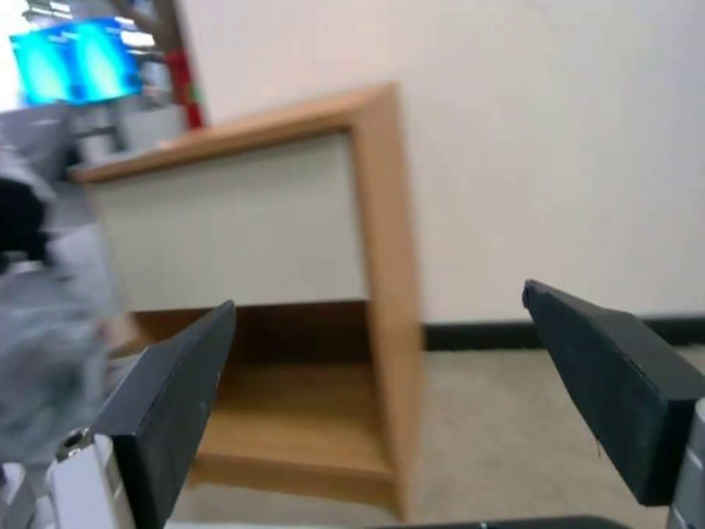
Does pixel (x=403, y=150) appear closer to the camera than pixel (x=252, y=461) in this picture? (Y/N)
N
Would you say pixel (x=584, y=489) or pixel (x=681, y=245) is farther from the camera?
pixel (x=681, y=245)
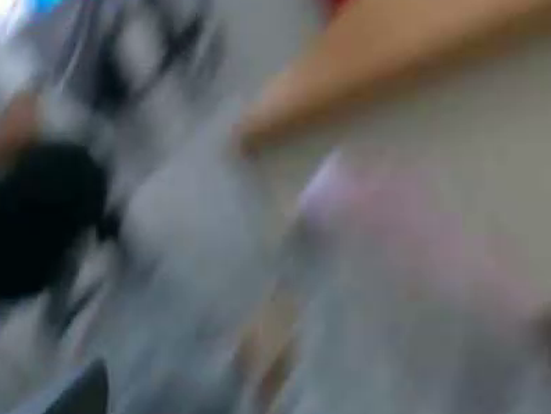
Does pixel (x=462, y=11) appear closer to the camera than pixel (x=172, y=403) in this picture? (Y/N)
Y
Would you say pixel (x=156, y=193) or pixel (x=322, y=143) is farther from the camera?
pixel (x=156, y=193)
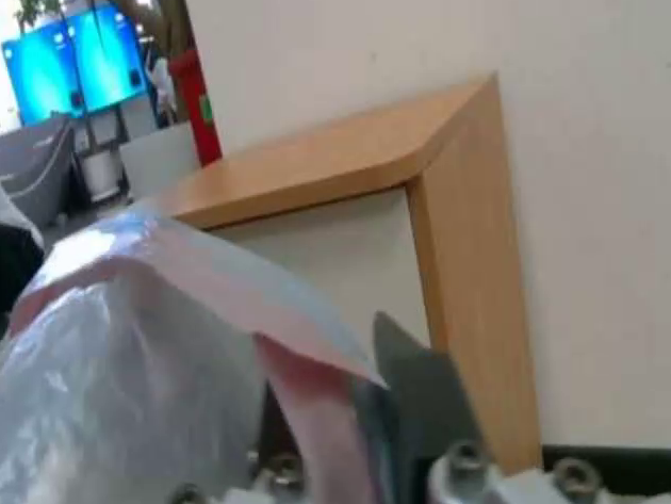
Does pixel (x=352, y=242) appear closer to the camera than pixel (x=5, y=253) in this picture? (Y/N)
Y
Would you say pixel (x=503, y=115) or pixel (x=233, y=132) is farther from the camera?
pixel (x=233, y=132)
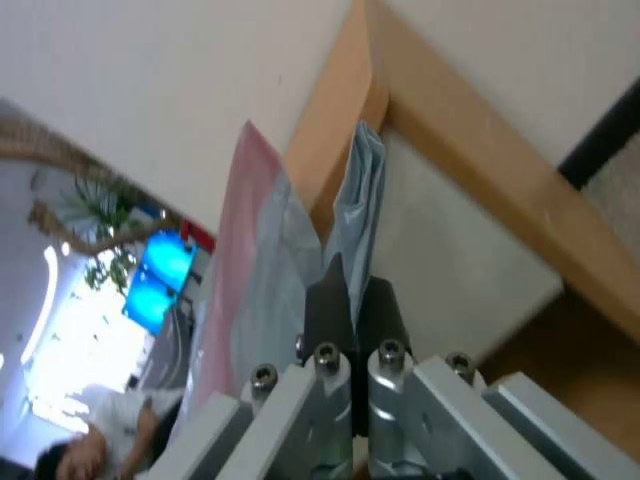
Does pixel (x=624, y=319) appear closer to the camera than pixel (x=534, y=150) in this picture? (Y/N)
Y
Would you say pixel (x=153, y=71) or pixel (x=574, y=305) is farther from the camera?
pixel (x=153, y=71)
